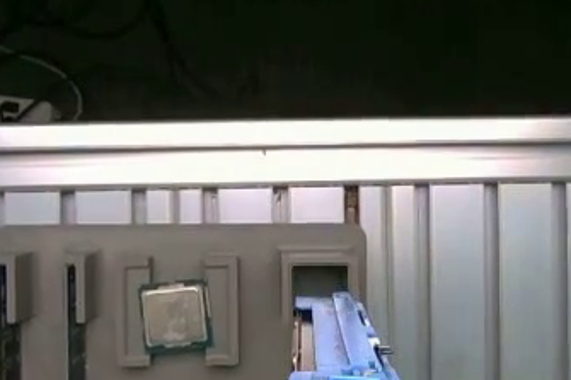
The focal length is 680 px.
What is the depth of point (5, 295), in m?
0.348
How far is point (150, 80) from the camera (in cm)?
121.2
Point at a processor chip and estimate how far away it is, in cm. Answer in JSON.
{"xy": [173, 307], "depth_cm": 35.9}
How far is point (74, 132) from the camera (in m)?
0.377
